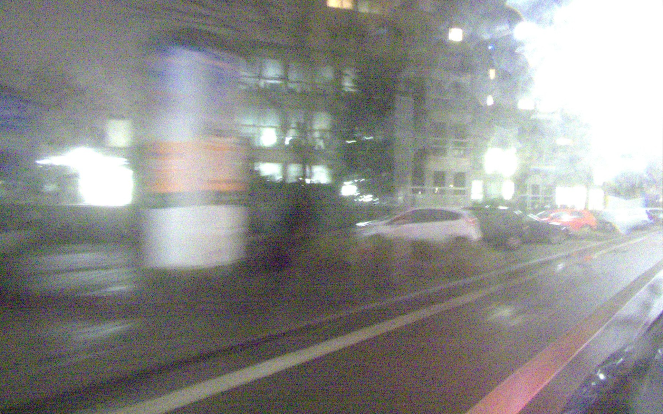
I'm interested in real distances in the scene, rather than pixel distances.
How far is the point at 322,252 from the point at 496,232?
8.38 meters

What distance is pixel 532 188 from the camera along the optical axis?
128ft

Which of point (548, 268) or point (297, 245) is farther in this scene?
point (548, 268)

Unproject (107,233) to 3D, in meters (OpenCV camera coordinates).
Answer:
(-7.74, 1.02, 12.10)

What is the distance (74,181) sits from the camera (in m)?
21.2

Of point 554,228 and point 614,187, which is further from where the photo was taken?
point 614,187

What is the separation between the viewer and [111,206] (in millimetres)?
13982

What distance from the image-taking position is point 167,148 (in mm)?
5749

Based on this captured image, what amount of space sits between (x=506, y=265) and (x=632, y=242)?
11.0 meters

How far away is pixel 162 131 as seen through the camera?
556 centimetres

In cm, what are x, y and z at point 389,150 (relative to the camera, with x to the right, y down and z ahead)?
(266, -215, 1460)

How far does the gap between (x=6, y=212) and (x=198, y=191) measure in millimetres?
7073

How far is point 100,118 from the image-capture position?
9580mm

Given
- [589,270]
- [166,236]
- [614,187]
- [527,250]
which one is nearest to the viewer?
[166,236]

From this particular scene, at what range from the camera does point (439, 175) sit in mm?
31294

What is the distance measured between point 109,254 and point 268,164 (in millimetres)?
15377

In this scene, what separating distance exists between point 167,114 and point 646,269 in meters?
11.0

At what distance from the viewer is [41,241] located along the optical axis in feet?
34.5

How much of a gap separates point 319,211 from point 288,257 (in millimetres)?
6359

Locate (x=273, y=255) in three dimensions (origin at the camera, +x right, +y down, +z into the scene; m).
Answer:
(-1.24, 1.17, 7.87)

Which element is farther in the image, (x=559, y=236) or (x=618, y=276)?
(x=559, y=236)

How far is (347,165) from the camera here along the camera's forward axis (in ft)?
51.9

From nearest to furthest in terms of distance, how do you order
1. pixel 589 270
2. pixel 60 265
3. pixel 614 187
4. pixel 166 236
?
1. pixel 166 236
2. pixel 60 265
3. pixel 589 270
4. pixel 614 187
